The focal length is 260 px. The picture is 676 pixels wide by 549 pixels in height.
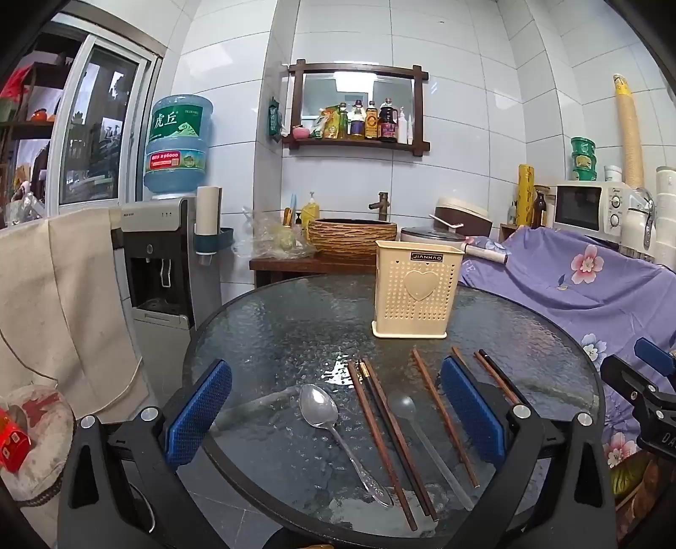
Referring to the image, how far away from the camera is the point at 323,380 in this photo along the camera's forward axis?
1.047 feet

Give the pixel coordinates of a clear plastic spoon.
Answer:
(427, 439)

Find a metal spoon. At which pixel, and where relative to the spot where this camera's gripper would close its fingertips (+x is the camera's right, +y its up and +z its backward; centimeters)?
(334, 431), offset (-0.3, -11.3, -10.0)

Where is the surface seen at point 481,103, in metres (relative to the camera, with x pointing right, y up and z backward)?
(0.863, 1.087, -1.099)

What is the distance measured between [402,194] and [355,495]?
1.364 meters

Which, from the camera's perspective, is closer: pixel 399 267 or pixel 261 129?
pixel 399 267

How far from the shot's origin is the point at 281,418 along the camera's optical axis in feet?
0.816

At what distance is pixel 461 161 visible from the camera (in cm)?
122.8

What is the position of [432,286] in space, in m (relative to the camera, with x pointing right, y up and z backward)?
(0.153, -0.003, -0.399)

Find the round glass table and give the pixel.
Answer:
(275, 333)

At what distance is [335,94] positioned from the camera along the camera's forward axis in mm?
1166

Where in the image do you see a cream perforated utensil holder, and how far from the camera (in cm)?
(416, 291), 40.3 cm

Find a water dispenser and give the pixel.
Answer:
[165, 262]

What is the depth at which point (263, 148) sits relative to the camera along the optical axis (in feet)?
3.210

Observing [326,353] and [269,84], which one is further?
[269,84]

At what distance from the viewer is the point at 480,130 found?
115.7 cm

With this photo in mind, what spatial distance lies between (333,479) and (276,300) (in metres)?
0.444

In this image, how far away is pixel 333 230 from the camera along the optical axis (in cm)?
96.5

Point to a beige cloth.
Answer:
[64,295]

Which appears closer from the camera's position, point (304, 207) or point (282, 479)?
point (282, 479)

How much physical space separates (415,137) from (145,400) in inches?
73.97

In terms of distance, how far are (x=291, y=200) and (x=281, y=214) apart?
0.365ft

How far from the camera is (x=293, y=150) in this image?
1.266 metres
